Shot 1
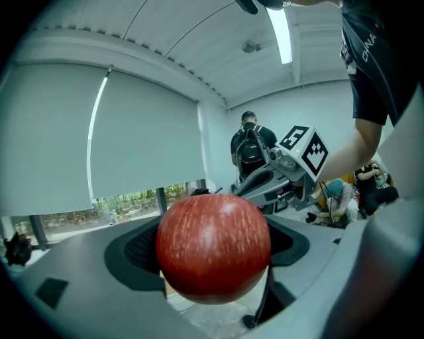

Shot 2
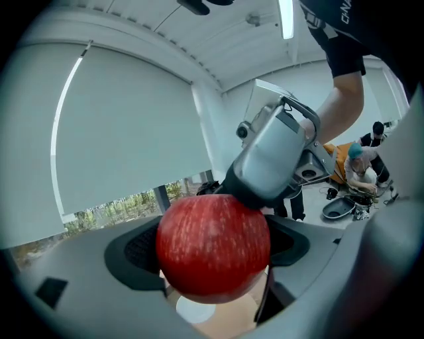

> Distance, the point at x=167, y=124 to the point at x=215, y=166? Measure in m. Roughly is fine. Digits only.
1.0
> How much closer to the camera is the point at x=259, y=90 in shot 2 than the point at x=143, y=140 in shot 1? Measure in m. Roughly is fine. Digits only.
1.1
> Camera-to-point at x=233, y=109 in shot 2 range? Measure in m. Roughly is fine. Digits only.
2.4
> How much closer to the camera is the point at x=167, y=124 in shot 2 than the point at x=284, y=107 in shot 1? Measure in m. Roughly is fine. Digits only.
0.9
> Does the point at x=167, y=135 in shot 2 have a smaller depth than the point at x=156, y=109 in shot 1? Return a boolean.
True
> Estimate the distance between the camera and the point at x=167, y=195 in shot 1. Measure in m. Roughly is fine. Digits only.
1.6
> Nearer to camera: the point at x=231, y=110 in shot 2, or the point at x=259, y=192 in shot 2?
point at x=259, y=192 in shot 2
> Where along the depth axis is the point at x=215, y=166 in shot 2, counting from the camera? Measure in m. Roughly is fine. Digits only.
1.8
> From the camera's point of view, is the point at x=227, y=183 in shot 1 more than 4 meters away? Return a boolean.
False
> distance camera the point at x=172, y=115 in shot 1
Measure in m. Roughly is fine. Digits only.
1.6
